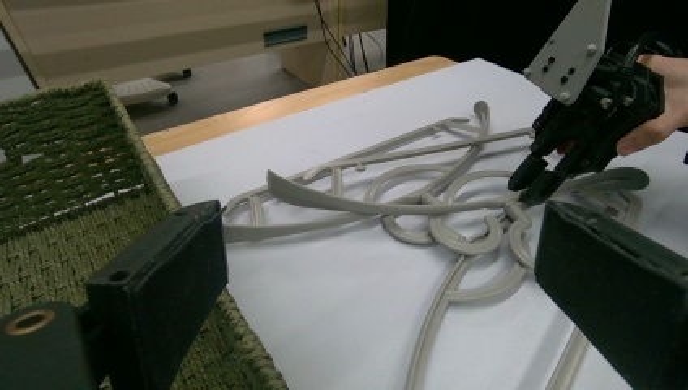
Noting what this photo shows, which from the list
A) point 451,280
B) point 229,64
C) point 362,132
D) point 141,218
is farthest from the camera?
point 229,64

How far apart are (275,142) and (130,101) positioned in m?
1.495

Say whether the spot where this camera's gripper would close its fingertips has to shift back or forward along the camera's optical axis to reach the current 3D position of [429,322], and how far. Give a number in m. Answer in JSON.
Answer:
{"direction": "forward", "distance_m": 0.133}

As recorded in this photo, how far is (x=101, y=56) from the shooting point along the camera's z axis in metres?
1.146

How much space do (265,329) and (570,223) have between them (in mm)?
219

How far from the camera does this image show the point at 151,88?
1625 millimetres

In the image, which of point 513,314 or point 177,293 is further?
point 513,314

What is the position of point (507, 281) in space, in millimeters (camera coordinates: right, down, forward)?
(130, 70, 276)

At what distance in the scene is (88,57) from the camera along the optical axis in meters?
1.128

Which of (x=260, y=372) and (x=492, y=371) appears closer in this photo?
(x=260, y=372)

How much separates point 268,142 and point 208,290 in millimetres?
365

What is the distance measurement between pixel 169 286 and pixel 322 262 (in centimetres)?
23.3

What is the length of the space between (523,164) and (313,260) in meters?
0.223

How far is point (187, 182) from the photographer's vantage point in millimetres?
370

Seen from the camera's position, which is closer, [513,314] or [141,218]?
[513,314]

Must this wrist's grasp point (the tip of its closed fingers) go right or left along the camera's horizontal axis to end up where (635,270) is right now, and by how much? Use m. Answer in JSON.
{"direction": "right", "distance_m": 0.043}

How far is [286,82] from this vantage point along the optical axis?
76.77 inches

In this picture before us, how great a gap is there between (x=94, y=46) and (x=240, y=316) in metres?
1.358

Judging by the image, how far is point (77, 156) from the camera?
30.4 centimetres

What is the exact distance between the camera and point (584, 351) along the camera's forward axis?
9.49 inches

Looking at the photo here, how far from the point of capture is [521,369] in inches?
9.14

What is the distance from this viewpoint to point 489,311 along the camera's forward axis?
0.867 feet

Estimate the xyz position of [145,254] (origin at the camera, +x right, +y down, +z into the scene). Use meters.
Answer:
(-0.037, 0.011, 0.066)

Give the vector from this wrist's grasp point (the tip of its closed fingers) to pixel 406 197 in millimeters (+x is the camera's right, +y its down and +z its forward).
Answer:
(52, -3, 233)

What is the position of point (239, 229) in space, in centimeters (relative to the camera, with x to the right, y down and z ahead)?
(-8.9, 3.1, 30.2)

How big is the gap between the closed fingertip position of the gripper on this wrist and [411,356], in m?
0.166

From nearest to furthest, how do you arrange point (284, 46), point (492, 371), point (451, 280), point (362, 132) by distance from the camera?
1. point (492, 371)
2. point (451, 280)
3. point (362, 132)
4. point (284, 46)
